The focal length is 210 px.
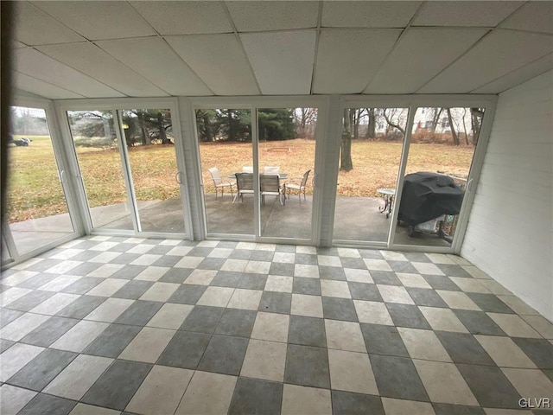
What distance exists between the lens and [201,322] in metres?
1.90

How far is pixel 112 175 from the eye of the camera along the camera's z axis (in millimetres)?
3521

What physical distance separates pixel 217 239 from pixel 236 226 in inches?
21.0

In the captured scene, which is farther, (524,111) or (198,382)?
(524,111)

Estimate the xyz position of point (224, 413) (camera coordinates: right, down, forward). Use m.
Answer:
(-0.31, 1.23, 1.27)

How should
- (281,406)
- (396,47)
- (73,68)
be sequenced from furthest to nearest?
(73,68)
(396,47)
(281,406)

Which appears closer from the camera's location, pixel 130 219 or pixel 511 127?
pixel 511 127

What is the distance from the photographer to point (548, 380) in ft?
4.75

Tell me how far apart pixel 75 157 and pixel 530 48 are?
5.45m

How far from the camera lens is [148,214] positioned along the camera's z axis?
413cm

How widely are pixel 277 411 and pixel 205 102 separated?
3325 mm

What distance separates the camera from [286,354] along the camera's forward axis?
1613 millimetres

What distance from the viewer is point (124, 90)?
8.86 feet

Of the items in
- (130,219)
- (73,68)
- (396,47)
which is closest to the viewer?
(396,47)

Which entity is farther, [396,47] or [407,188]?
[407,188]

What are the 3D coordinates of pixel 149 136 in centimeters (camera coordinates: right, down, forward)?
(-197, -110, 330)

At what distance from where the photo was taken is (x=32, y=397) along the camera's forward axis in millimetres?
1353

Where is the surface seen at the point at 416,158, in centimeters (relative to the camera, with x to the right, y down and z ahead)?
(194, -68, 297)

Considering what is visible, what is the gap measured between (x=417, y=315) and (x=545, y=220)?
1506 mm

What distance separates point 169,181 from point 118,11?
2402 millimetres

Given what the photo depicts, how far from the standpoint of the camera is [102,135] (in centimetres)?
335

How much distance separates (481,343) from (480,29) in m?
2.31

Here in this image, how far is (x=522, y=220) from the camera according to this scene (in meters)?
2.23
